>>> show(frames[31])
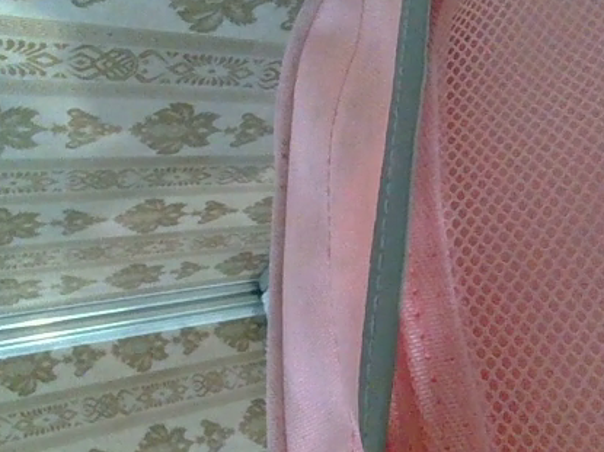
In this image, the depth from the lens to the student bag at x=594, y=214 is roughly 11.5 cm.
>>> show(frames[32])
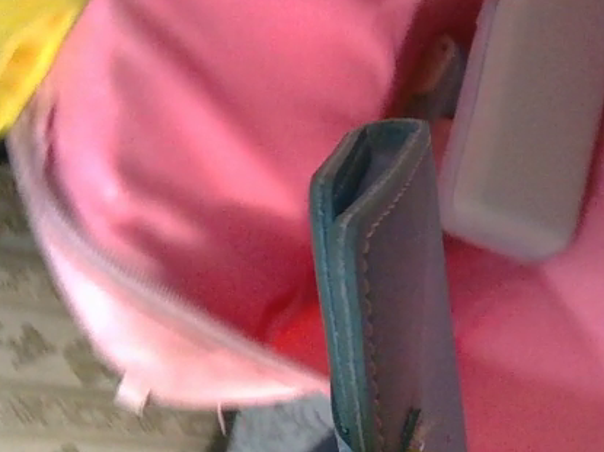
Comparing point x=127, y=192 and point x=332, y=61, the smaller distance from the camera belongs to point x=127, y=192.
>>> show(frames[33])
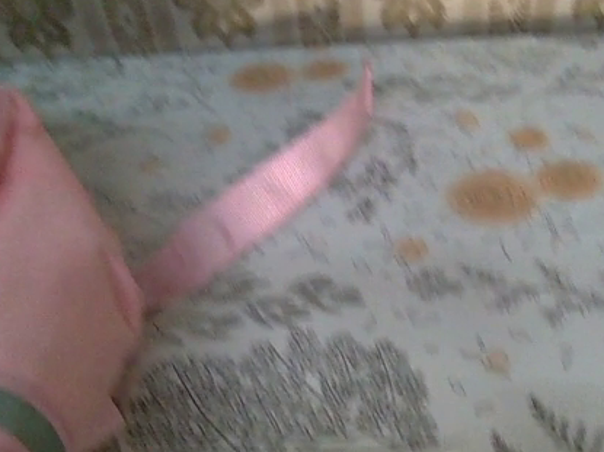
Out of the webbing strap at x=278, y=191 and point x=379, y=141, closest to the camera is the webbing strap at x=278, y=191.
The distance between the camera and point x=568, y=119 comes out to 30.5 cm.
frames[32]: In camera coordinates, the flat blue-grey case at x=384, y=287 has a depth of 8.0 cm.
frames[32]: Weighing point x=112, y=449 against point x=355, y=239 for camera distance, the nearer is point x=355, y=239.
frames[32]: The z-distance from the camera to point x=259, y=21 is 20.7 cm.
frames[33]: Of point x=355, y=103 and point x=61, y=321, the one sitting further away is point x=355, y=103.
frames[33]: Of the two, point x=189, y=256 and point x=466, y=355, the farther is point x=189, y=256.
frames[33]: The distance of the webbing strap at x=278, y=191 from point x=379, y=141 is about 7.5 cm.
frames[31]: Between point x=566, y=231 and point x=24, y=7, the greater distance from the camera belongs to point x=24, y=7.
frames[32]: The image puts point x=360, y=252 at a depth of 7.4 cm.
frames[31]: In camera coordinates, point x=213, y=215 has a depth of 64.4 cm.
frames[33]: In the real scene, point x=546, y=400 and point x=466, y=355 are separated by 3.2 cm, point to point.
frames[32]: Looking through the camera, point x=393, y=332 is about 8.2 cm away.
